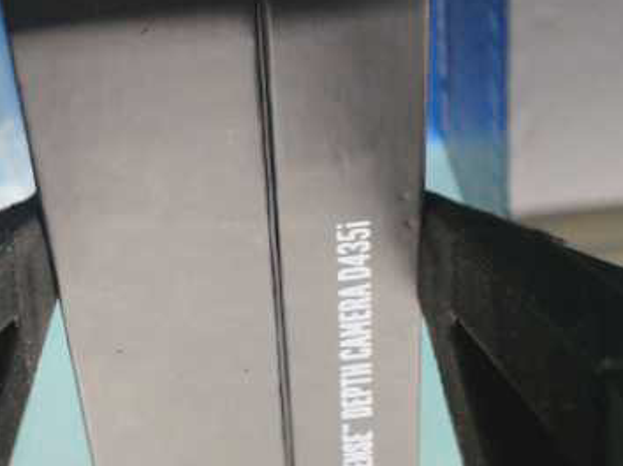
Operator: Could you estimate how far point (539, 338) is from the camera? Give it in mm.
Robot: Approx. 117 mm
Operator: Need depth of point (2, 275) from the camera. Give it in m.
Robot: Approx. 0.144 m
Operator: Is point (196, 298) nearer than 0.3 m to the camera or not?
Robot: Yes
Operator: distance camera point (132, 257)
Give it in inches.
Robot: Approx. 6.0 in
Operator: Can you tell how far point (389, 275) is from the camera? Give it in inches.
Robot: Approx. 6.2 in
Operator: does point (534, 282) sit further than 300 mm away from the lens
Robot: No
